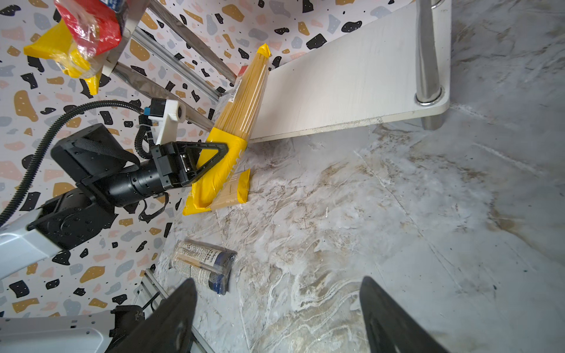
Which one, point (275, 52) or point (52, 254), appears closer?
point (52, 254)

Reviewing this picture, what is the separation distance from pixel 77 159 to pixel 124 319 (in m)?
0.361

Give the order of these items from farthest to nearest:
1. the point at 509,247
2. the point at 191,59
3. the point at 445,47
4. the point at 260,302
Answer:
1. the point at 191,59
2. the point at 260,302
3. the point at 445,47
4. the point at 509,247

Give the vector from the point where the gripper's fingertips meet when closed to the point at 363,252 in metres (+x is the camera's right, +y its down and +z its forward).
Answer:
(0.130, 0.059, 0.204)

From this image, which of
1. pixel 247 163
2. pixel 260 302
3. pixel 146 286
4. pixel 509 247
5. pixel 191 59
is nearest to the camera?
pixel 509 247

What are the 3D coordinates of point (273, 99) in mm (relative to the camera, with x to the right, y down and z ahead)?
(-10, -166, 473)

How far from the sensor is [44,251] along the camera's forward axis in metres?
0.277

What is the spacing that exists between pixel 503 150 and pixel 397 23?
0.234 meters

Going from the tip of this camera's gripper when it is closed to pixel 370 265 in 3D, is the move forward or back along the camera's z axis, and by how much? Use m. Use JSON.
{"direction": "forward", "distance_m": 0.192}

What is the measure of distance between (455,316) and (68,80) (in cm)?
99.8

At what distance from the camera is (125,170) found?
0.316 metres

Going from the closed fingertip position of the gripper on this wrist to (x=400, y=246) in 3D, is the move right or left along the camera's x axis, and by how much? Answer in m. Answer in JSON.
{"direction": "right", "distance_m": 0.169}

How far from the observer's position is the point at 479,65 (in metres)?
0.288

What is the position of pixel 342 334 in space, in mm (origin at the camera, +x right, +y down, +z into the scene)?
(90, 211, 279)

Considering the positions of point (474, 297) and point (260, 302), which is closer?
point (474, 297)

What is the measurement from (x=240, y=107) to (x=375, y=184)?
25.3cm

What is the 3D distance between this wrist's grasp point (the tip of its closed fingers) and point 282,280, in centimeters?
30.4

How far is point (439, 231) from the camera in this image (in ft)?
0.824

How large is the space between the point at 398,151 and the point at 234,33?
0.573m

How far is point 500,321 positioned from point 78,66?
555mm

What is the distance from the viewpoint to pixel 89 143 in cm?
26.6

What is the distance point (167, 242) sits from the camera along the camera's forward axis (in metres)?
0.713

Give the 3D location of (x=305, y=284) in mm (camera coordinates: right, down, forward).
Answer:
(46, 175, 338)

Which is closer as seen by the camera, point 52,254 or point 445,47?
point 445,47

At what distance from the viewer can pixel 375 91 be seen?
0.307 metres

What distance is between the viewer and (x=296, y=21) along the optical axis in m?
0.521

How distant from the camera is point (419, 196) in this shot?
0.278 metres
